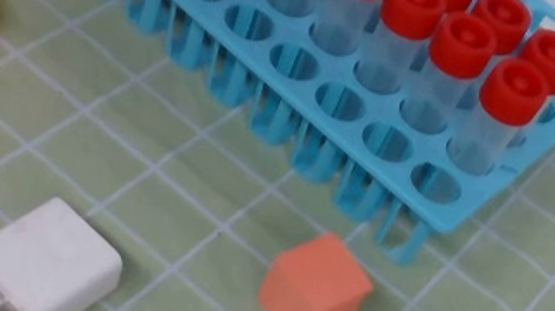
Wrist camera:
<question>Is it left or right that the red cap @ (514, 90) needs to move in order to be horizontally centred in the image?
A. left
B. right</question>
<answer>A.</answer>
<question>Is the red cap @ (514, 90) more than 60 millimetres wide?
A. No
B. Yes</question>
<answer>A.</answer>
